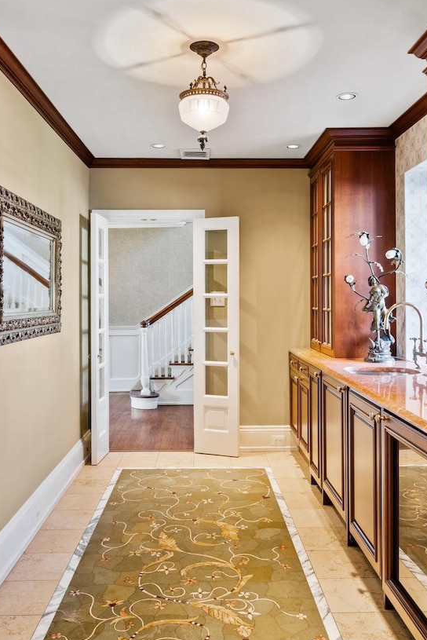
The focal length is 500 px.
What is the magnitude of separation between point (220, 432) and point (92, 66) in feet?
10.5

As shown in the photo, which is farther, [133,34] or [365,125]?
[365,125]

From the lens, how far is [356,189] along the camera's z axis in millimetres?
3990

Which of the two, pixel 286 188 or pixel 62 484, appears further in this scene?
pixel 286 188

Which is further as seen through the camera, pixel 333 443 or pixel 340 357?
pixel 340 357

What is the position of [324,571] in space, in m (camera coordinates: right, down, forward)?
(0.58, 1.31, 2.64)

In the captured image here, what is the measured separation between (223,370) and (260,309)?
686 millimetres

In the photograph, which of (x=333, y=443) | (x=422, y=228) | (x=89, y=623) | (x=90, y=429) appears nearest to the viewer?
(x=89, y=623)

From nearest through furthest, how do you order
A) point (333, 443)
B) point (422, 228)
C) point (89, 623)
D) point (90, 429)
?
point (89, 623) < point (333, 443) < point (422, 228) < point (90, 429)

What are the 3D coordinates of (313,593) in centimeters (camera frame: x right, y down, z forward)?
(48, 131, 243)

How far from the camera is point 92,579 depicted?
253 cm

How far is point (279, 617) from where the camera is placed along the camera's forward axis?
2232 millimetres

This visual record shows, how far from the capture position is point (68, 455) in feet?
12.9

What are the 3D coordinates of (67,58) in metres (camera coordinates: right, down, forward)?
(-0.79, -1.41, 2.69)

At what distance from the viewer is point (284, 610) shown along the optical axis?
90.0 inches

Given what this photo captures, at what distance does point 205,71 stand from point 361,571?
9.07 feet

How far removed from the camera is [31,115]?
3.06 metres

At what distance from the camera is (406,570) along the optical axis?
2.03 metres

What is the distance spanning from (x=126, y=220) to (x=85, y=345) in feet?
4.19

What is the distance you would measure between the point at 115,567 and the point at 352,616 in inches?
47.2

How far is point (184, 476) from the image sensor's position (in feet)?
13.5

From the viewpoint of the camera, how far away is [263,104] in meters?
3.38

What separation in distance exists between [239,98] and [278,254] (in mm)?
1801
